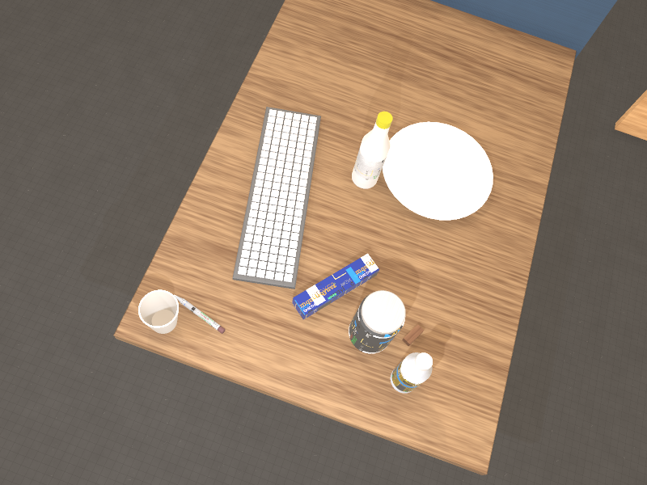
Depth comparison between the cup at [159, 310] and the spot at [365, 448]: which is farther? Comparing the spot at [365, 448] and the cup at [159, 310], the more distant object is the spot at [365, 448].
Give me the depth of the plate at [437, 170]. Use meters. Seen from the camera, the plate at [437, 170] lies at a depth of 1.44m.
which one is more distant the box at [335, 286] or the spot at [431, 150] Depth comparison of the box at [335, 286] and the spot at [431, 150]: the farther is the spot at [431, 150].
